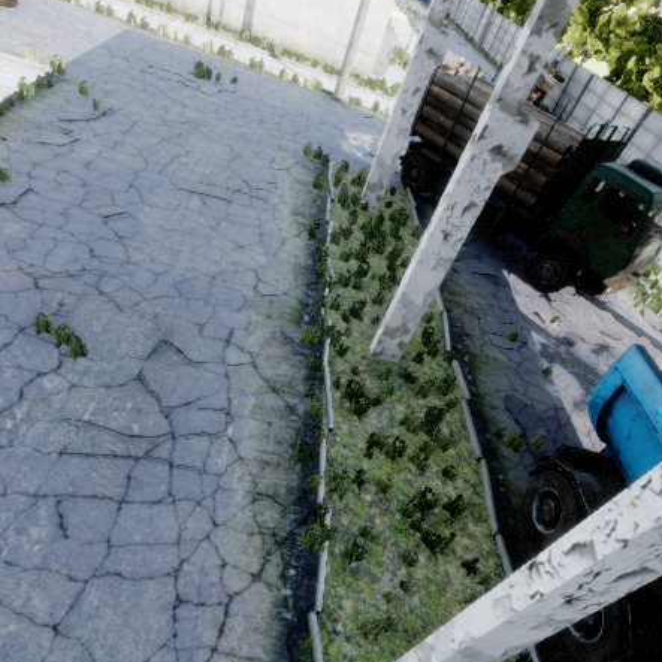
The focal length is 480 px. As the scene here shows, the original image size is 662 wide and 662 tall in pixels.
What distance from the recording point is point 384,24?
27.1 m

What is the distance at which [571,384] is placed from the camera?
11.5 metres

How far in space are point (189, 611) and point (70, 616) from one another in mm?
1234

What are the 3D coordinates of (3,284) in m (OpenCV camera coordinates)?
(-5.60, -0.74, 8.38)

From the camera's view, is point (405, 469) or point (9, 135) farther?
point (9, 135)

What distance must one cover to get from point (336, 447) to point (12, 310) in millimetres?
5805

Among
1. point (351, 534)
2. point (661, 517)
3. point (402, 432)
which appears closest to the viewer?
point (661, 517)

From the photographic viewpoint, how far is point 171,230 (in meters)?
11.2

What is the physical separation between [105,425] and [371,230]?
9292 mm

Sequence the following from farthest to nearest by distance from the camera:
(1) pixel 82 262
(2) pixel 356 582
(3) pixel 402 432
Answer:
(1) pixel 82 262 > (3) pixel 402 432 > (2) pixel 356 582

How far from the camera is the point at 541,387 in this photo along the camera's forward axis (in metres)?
11.0

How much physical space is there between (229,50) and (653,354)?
21408 mm

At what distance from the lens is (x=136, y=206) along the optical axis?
37.9 ft

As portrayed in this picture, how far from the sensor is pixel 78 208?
1080 centimetres

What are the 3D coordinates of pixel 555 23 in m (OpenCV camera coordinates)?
(2.83, -3.82, 6.51)

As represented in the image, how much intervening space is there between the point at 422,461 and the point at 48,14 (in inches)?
887

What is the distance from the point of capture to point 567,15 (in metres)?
6.46

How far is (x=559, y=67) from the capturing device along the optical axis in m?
42.0

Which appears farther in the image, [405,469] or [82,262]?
[82,262]

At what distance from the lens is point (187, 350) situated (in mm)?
8402

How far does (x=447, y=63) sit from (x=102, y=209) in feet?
135

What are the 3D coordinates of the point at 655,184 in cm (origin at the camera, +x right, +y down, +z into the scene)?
(859, -378, 1313)

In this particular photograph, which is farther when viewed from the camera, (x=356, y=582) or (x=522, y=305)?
(x=522, y=305)
